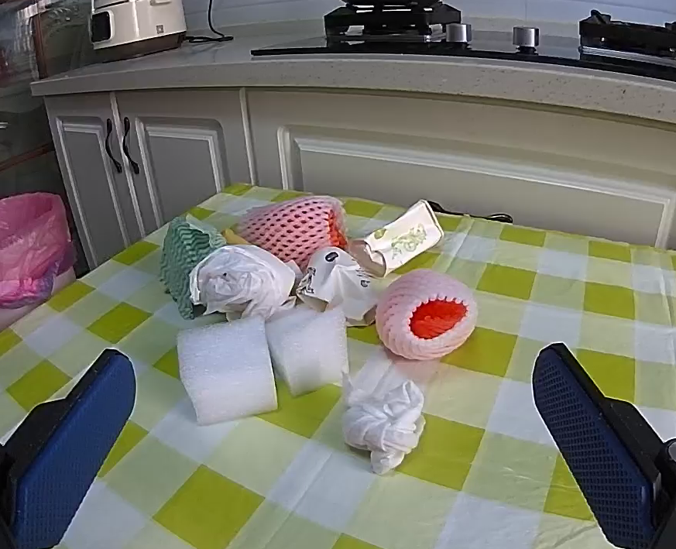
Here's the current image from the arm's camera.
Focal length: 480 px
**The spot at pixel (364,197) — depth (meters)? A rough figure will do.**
0.71 meters.

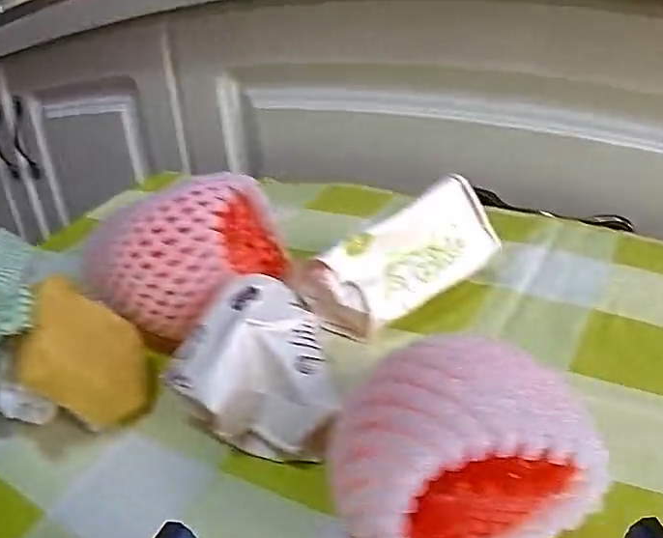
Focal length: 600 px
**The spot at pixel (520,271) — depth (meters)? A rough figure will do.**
0.34 meters.

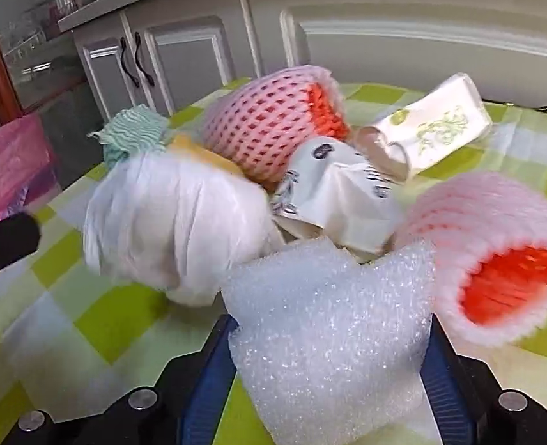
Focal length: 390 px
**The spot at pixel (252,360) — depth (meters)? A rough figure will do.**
0.11 meters.

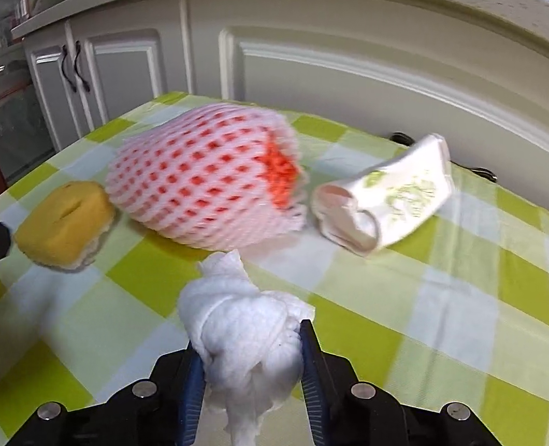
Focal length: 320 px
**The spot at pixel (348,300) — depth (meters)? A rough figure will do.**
0.17 meters.

